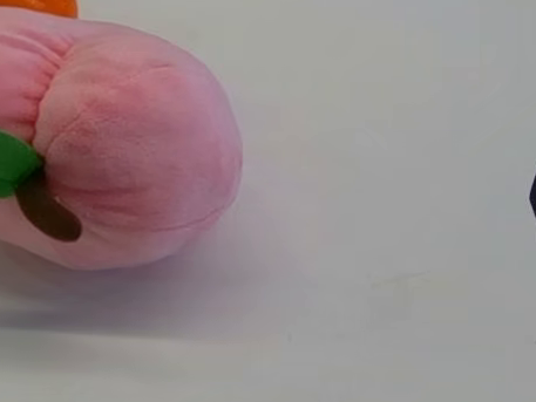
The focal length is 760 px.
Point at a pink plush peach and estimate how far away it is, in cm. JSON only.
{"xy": [81, 84], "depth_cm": 21.7}
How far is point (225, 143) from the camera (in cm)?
24.0
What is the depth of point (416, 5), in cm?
46.1
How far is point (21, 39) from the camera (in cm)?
23.2
